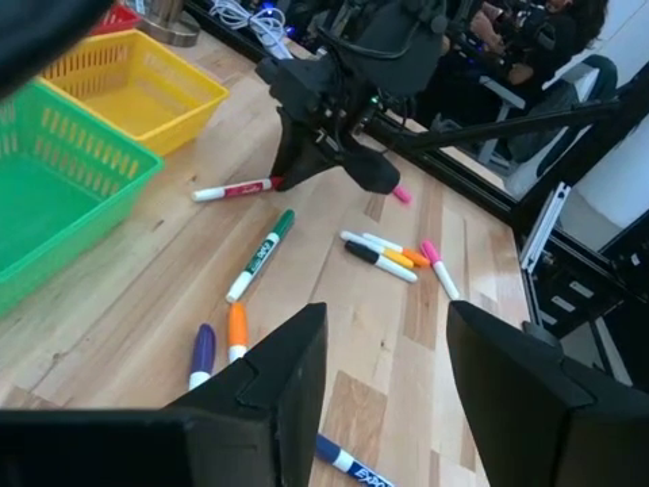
For the fingertips to meet the blue-capped marker at (x=331, y=453), what sideways, vertical and forward/back shift is required?
A) right 0.9 inches / down 6.7 inches / forward 5.0 inches
B) left 0.9 inches / down 6.7 inches / forward 5.0 inches
C) right 0.9 inches / up 6.7 inches / forward 5.0 inches
D) left 0.9 inches / up 6.7 inches / forward 5.0 inches
B

Estimate the left/right move needed to align the gripper with the green-capped marker at (x=287, y=218).
A) right 2.9 inches
B) left 2.9 inches
B

what in-plane offset gets the end effector aligned with the orange marker at (x=238, y=340) in the wrist cam view
A) right 3.5 inches / down 4.4 inches
B) right 3.5 inches / up 4.4 inches
C) left 3.5 inches / down 4.4 inches
D) left 3.5 inches / up 4.4 inches
C

Identify whether the green tray at (x=31, y=180) is left or right of the gripper in the image.
A) left
B) right
A

